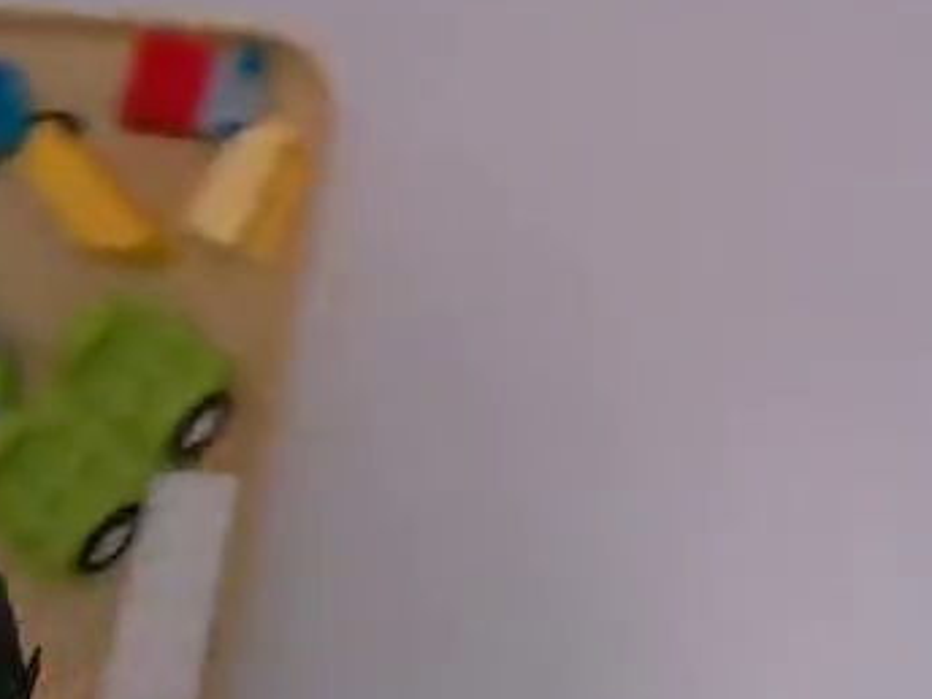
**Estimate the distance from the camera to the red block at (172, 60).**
It's roughly 403mm from the lens.

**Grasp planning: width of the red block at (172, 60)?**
29mm

